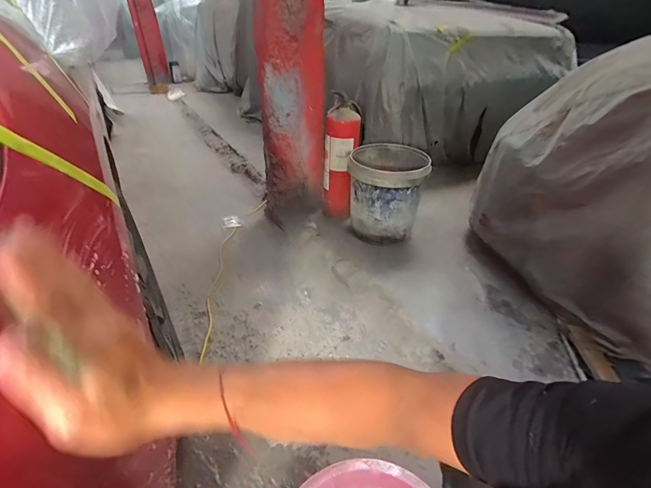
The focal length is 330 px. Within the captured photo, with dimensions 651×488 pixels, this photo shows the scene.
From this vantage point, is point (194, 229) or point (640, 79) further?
point (194, 229)

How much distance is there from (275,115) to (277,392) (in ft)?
4.117

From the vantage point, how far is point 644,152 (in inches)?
29.31

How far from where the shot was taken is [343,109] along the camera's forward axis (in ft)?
4.316

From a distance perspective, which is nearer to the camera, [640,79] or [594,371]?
[640,79]

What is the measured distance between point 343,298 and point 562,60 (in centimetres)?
204.7

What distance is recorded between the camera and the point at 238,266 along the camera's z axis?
1359 millimetres

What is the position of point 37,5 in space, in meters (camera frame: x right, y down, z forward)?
(-0.446, -0.370, 0.511)

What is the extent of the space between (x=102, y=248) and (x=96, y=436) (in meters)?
0.197

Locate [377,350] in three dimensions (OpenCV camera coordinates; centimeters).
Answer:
(15.1, 31.3, 96.9)

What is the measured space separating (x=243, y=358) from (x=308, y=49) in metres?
1.093

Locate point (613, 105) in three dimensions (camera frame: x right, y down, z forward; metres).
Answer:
(0.680, -0.328, 0.782)

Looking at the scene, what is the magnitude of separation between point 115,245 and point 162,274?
98.1 centimetres

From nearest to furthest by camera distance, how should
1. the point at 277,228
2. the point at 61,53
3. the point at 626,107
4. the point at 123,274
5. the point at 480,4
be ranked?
the point at 123,274
the point at 61,53
the point at 626,107
the point at 277,228
the point at 480,4

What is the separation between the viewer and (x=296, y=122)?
134.8 cm

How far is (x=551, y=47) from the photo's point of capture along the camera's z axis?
6.399ft

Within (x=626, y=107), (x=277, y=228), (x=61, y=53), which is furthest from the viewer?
(x=277, y=228)

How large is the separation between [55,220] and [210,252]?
1189 millimetres

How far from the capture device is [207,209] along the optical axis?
1767 millimetres

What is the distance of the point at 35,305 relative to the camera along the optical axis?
20.6cm

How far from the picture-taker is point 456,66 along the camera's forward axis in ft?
5.907

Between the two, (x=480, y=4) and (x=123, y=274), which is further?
(x=480, y=4)

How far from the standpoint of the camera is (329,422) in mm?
308
